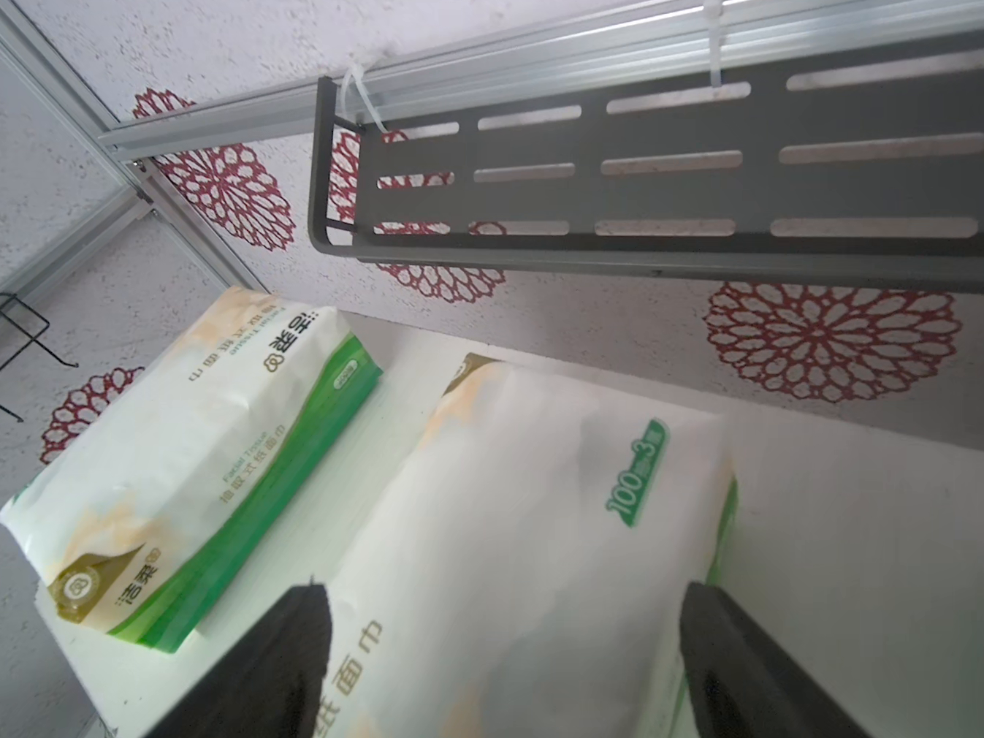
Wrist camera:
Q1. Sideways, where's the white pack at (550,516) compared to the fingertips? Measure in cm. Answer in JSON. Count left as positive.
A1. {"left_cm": -1.1}

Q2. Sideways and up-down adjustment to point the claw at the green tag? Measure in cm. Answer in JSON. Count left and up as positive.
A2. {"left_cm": -3.6, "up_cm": 1.0}

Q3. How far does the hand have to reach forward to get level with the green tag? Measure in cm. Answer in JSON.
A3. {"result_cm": 3.6}

